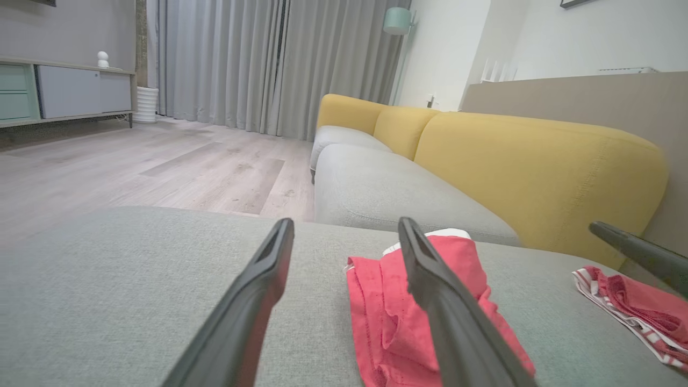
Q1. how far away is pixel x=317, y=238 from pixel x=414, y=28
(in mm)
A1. 3406

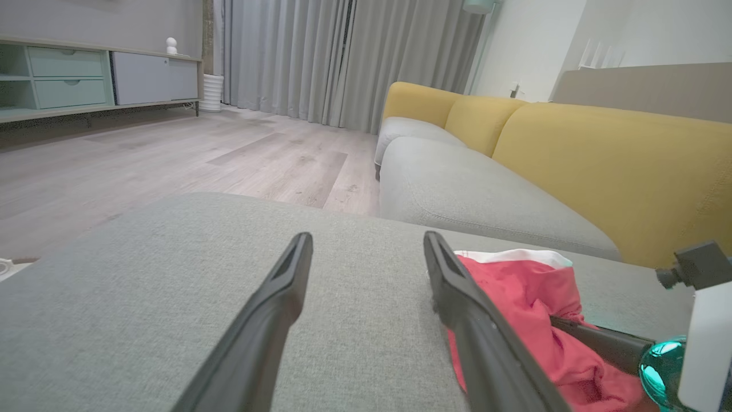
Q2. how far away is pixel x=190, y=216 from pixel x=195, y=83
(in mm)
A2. 2687

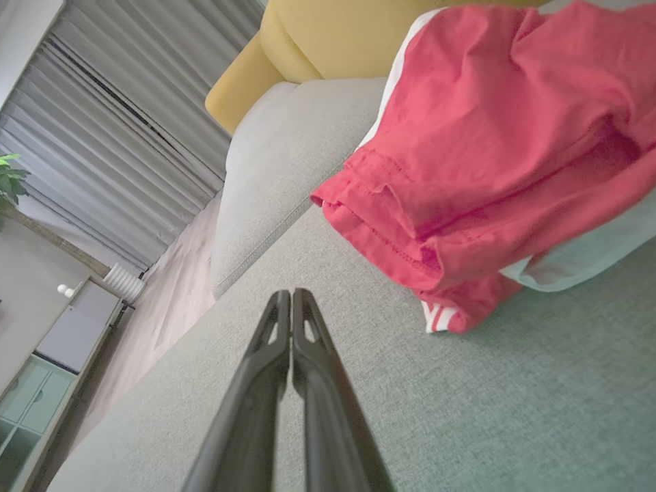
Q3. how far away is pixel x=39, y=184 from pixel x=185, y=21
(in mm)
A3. 2192

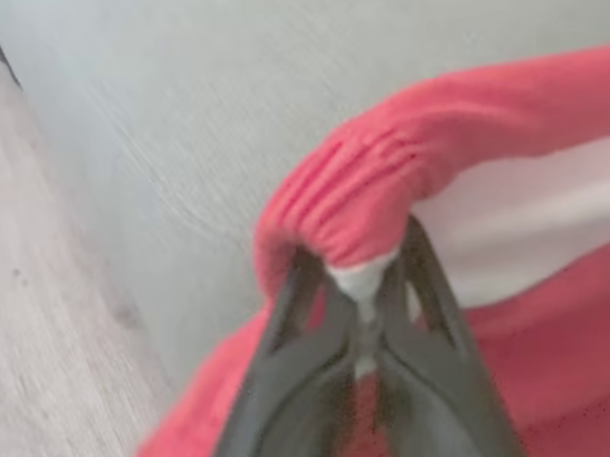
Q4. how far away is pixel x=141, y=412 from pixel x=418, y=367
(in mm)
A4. 748

